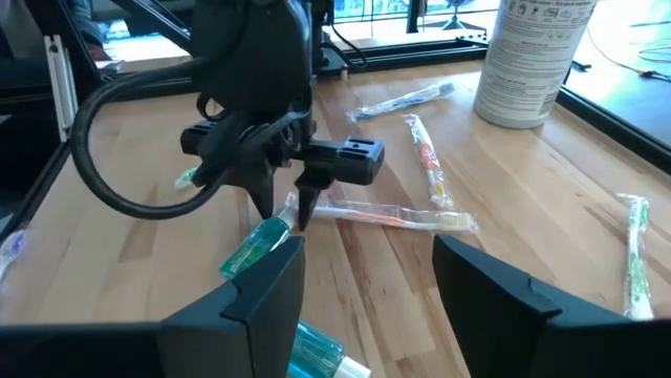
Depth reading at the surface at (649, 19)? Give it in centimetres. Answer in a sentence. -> The distance between the lens and the surface at (649, 19) is 336.4 cm.
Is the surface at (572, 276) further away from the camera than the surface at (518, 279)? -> yes
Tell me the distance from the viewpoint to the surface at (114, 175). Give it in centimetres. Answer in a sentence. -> The distance from the camera to the surface at (114, 175) comes out to 41.5 cm.
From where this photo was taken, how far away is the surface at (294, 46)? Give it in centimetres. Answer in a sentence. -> From the look of it, the surface at (294, 46) is 18.6 cm from the camera.
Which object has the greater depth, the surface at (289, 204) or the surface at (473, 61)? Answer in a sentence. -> Of the surface at (289, 204) and the surface at (473, 61), the more distant from the viewpoint is the surface at (473, 61).
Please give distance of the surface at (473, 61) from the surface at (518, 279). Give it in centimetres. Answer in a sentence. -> Taking depth into account, the surface at (473, 61) and the surface at (518, 279) are 69.6 cm apart.
